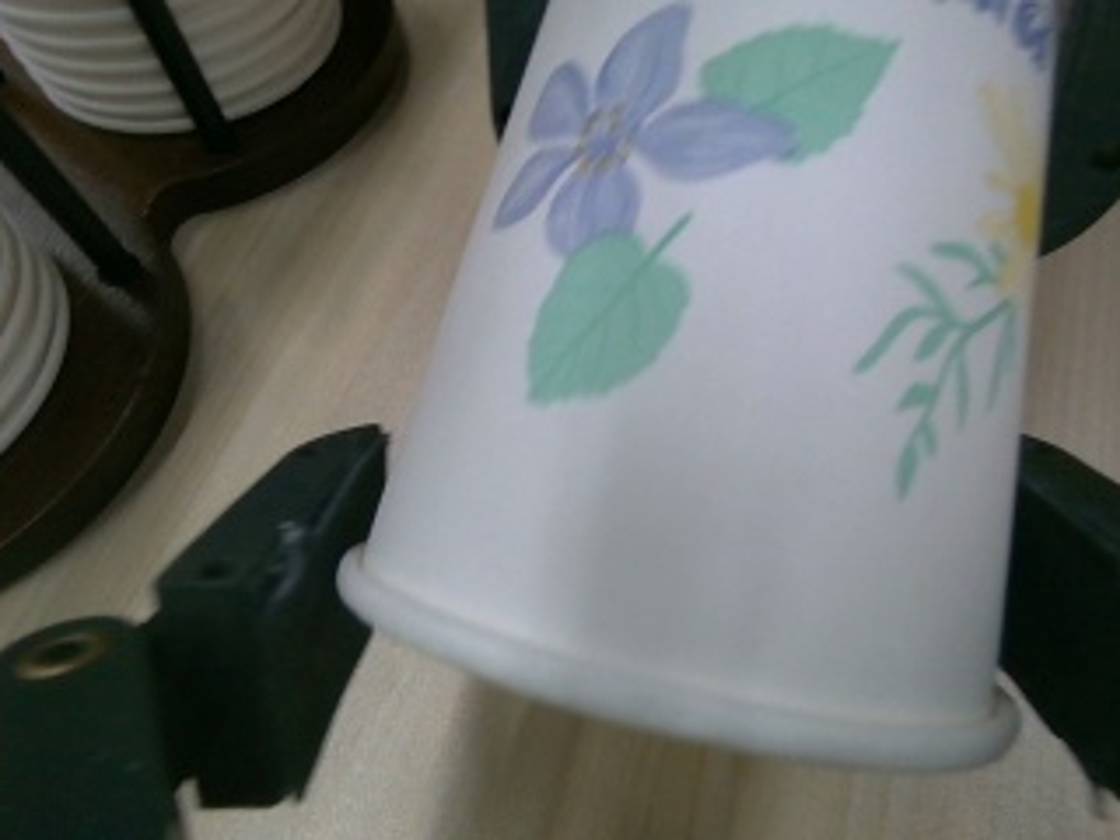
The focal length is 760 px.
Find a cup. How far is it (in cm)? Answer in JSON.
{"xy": [691, 533], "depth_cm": 5.0}
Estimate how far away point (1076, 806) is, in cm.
12.1
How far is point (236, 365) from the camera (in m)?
0.158
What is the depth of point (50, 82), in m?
0.164
